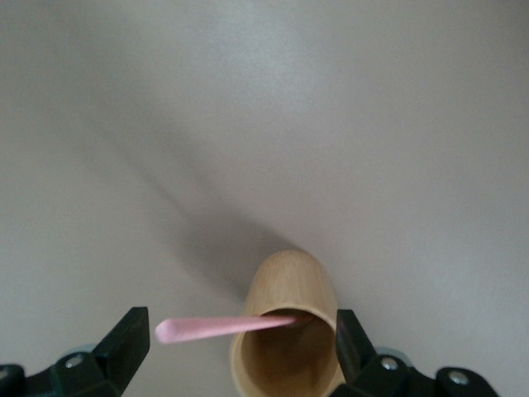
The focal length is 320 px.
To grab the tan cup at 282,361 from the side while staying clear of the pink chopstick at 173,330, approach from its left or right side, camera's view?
right
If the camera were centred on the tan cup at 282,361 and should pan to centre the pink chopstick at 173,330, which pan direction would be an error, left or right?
right
